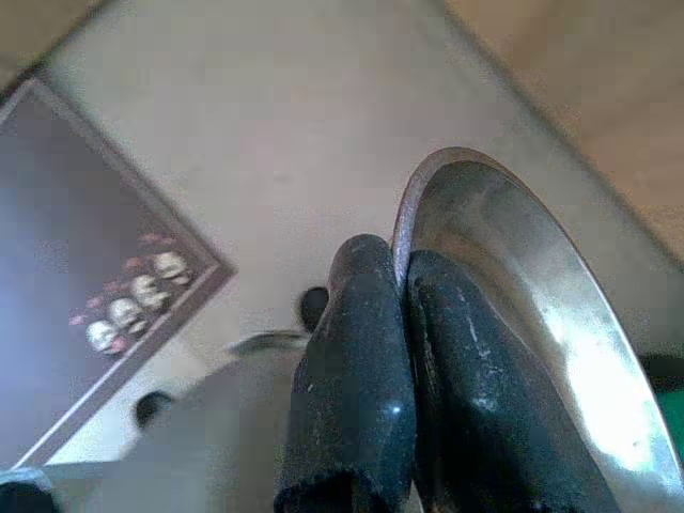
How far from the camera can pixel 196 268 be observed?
64.4 cm

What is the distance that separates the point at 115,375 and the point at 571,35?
742mm

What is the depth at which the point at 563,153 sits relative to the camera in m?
0.62

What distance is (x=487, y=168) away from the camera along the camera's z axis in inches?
6.53

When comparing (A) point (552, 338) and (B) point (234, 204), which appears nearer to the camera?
(A) point (552, 338)

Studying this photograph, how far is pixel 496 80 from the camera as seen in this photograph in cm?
63.1

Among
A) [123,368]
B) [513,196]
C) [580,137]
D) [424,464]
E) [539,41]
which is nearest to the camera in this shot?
[424,464]

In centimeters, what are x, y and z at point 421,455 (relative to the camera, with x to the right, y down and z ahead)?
(1.2, 3.2, 6.7)

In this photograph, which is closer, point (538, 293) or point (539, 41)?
point (538, 293)

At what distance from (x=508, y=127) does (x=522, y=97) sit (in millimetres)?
48

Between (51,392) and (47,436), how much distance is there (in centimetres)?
6.6

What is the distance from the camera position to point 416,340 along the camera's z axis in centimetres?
7.1

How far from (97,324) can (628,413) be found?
67.5 cm

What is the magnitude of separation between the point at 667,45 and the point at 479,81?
27.3cm

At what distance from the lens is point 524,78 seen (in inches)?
22.84

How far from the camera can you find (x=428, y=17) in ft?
2.10

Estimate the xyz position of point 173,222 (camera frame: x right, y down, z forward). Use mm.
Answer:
(-255, -42, 649)

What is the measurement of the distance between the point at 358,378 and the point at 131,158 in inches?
27.53

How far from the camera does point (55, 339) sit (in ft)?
2.14

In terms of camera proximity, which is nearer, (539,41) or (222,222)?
(539,41)

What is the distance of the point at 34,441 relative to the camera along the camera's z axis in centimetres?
65.1

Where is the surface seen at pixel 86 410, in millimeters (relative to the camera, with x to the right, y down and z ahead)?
(-388, 241, 647)

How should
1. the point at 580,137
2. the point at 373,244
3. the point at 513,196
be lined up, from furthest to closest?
the point at 580,137 → the point at 513,196 → the point at 373,244
